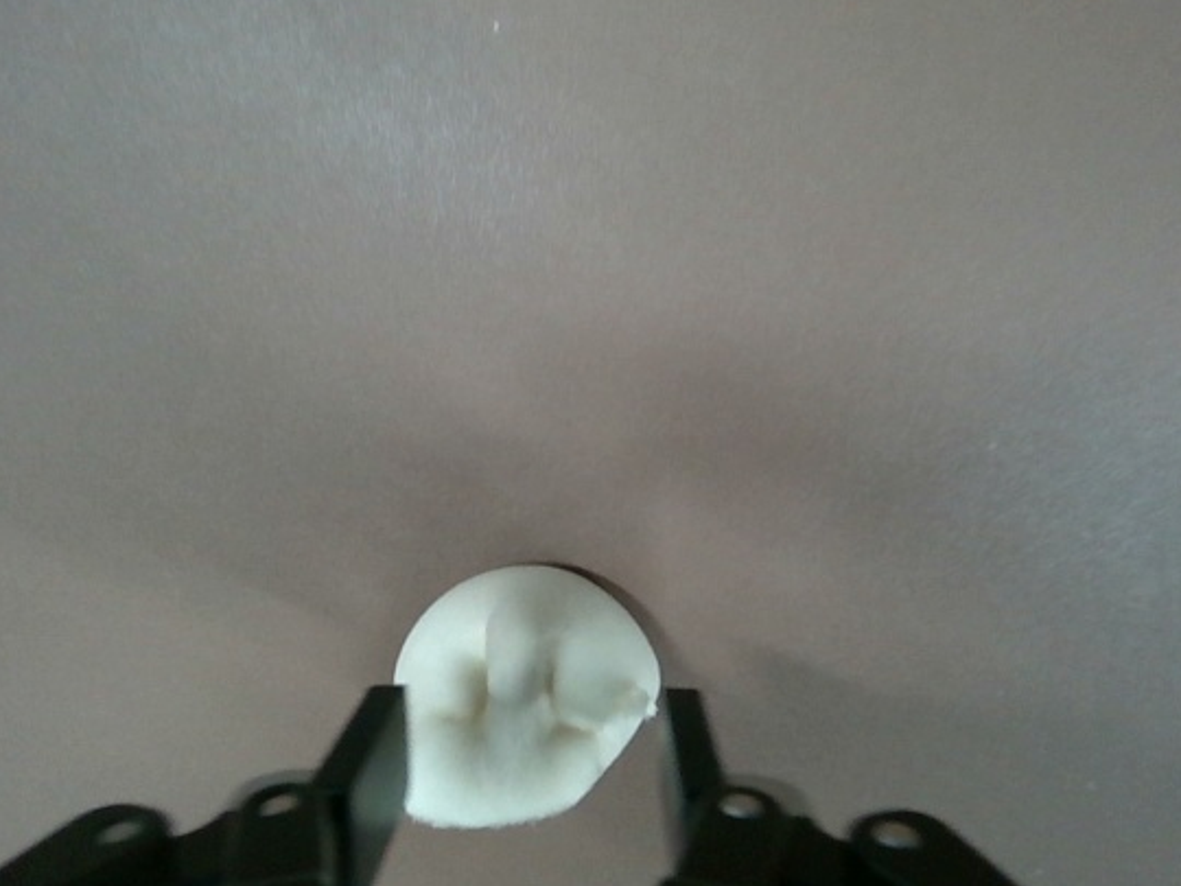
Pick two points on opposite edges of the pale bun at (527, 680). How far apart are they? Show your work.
Actual span ≈ 5.3 cm
Edges: (518, 565), (540, 820)
Span in the image = sqrt((540 - 518)^2 + (820 - 565)^2) = 256 px
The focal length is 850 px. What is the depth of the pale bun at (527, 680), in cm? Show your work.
Depth = focal length * actual span / span in the image = 850 * 5.3 / 256 = 17.6 cm
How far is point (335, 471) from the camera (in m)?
0.195
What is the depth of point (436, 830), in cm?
21.1
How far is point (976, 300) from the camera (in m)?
0.172
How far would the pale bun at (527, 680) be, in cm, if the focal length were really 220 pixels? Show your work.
Depth = focal length * actual span / span in the image = 220 * 5.3 / 256 = 4.6 cm
